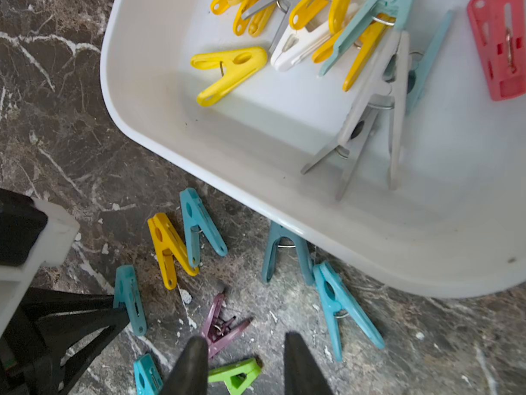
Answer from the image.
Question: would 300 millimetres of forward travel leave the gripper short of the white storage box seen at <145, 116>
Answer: No

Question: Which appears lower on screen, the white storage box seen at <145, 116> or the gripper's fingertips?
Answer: In the photo, the gripper's fingertips appear lower than the white storage box seen at <145, 116>.

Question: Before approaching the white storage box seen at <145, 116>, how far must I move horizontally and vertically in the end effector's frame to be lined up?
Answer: Shift 6.9 centimetres left and 3.9 centimetres up.

